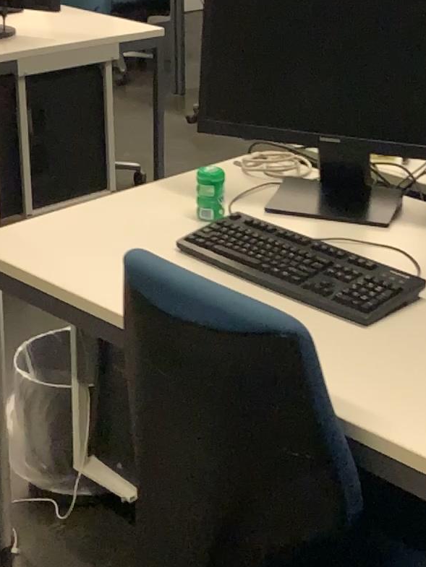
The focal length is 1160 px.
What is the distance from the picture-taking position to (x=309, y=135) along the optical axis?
2249mm

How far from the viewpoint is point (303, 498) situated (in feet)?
4.96

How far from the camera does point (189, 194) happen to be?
2.34m

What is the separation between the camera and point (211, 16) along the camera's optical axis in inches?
89.1

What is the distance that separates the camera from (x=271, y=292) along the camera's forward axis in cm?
190

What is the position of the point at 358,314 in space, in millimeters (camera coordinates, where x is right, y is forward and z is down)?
(231, 1845, 49)

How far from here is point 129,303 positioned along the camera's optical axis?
1555 mm

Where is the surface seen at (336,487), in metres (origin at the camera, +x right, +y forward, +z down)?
(0.16, 1.50, 0.26)

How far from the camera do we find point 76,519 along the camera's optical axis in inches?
101

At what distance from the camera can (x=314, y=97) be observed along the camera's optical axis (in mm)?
2224

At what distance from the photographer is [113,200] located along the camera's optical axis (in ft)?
7.69
